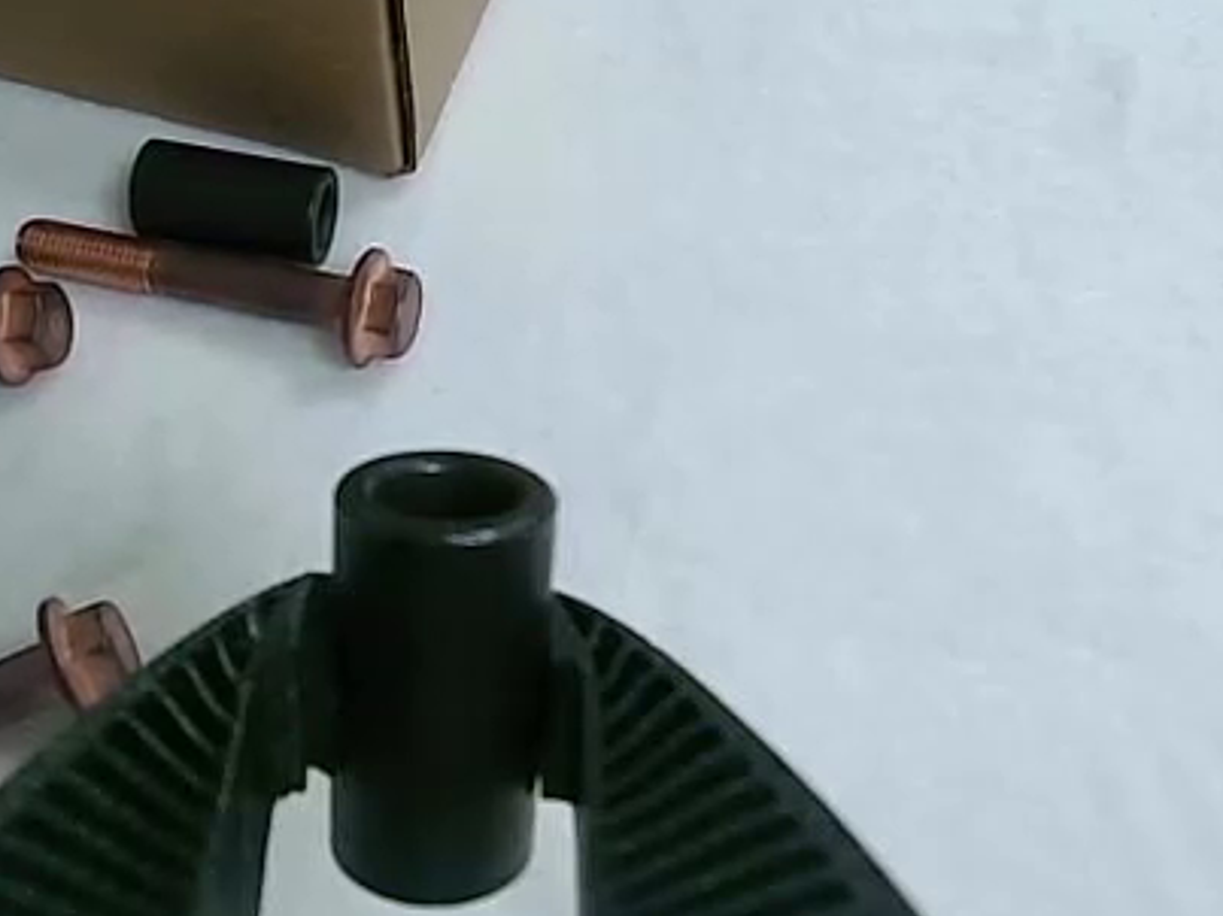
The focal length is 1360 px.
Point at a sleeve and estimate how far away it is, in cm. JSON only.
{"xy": [444, 526], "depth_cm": 12.7}
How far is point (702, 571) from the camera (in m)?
0.222
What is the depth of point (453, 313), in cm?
24.6
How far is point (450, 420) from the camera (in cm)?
23.6
